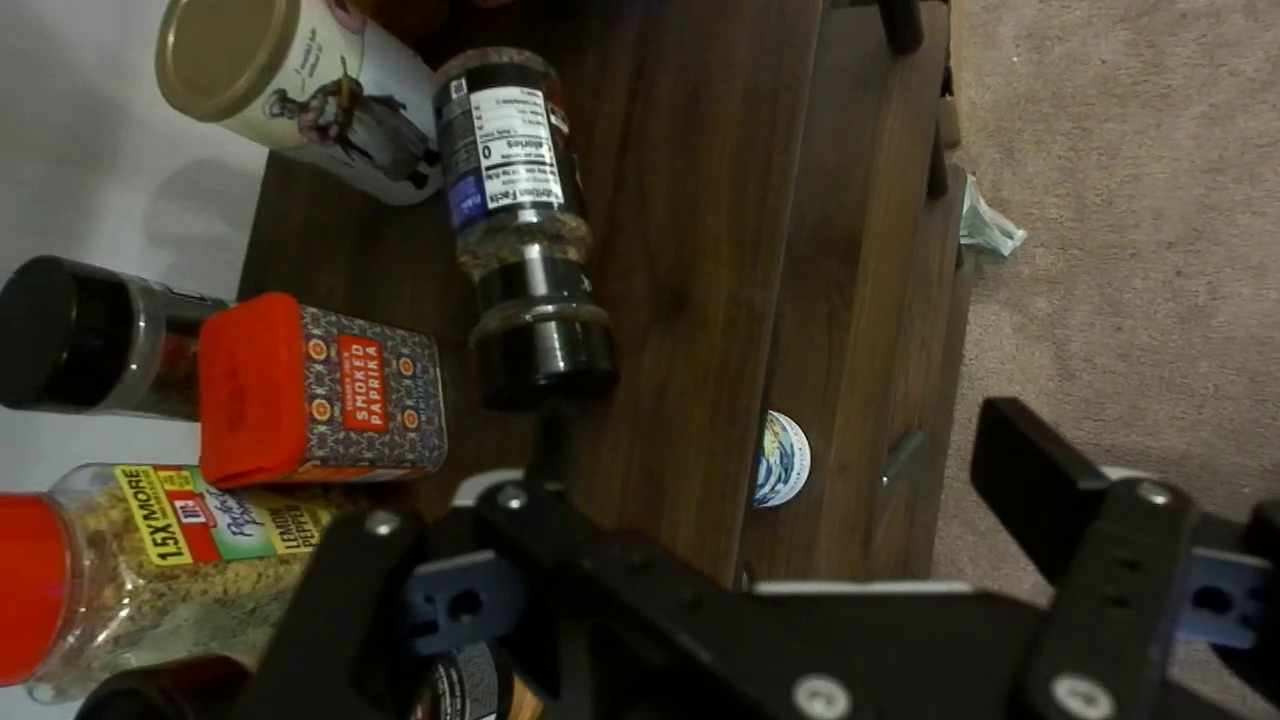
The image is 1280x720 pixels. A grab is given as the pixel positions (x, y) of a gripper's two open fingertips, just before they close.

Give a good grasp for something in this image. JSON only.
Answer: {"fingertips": [[451, 266], [631, 200]]}

